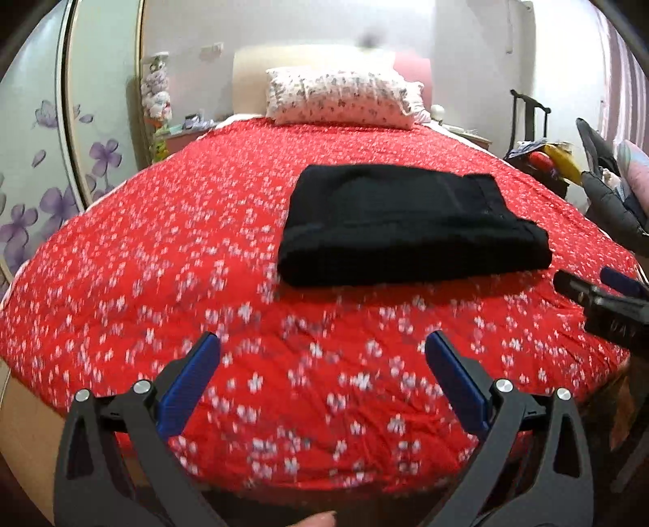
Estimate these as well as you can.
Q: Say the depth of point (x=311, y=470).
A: 0.107m from the camera.
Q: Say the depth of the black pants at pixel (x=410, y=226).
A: 0.233m from the camera.
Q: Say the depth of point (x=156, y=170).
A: 0.550m from the camera.
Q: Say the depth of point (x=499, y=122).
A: 1.591m from the camera.
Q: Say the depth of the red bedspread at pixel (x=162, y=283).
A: 0.225m from the camera.
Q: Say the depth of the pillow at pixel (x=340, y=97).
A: 0.943m from the camera.
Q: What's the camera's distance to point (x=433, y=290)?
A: Close to 0.227m.
